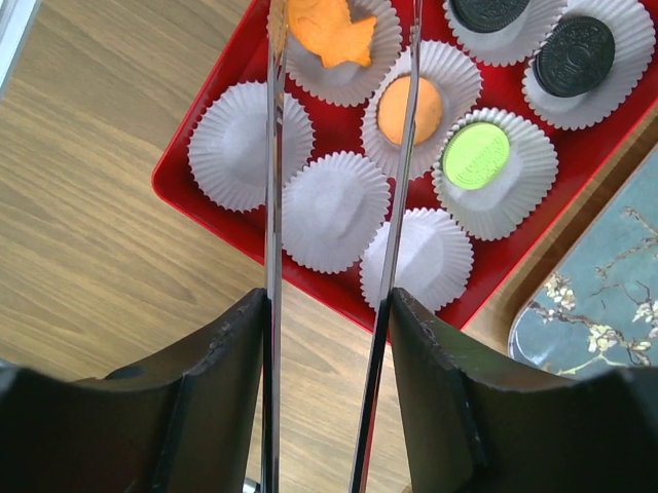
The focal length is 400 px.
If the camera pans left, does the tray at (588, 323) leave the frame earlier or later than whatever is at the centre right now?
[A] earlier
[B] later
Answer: A
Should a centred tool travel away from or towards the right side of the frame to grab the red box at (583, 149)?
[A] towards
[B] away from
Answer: A
